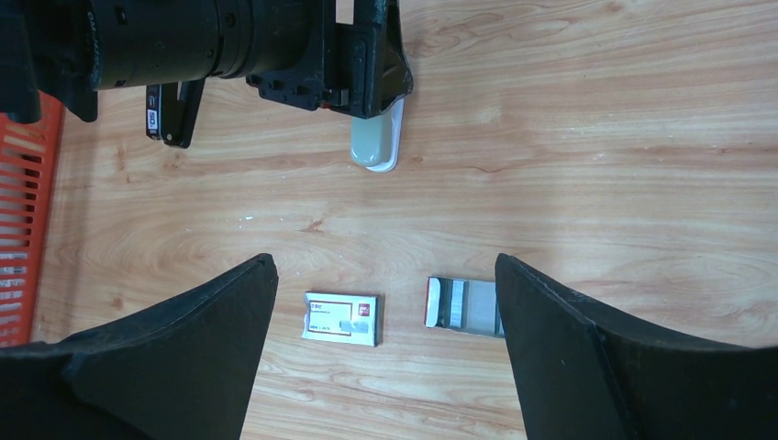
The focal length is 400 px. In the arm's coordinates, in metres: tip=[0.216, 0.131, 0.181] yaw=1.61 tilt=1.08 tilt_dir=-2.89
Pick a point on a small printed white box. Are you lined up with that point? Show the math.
Small printed white box: pixel (341, 315)
Where the gripper would land, going straight down: (458, 273)
Error right in the image ≈ -0.095 m
Error up in the image ≈ -0.033 m
Image right, in the arm's axes = (cos(yaw), sin(yaw)) = (cos(1.61), sin(1.61)) = (-0.039, 0.999)
Image up, in the arm's axes = (-sin(yaw), cos(yaw)) = (-0.999, -0.039)
Move = error right × image right + error up × image up = -0.095 × (-0.039, 0.999) + (-0.033) × (-0.999, -0.039) = (0.037, -0.094) m
New position = tip + move = (0.216, 0.131) + (0.037, -0.094) = (0.253, 0.037) m
Distance to move = √(0.037² + (-0.094)²) = 0.101 m
Lined up (within 0.02 m)? 0.101 ≥ 0.02, so no
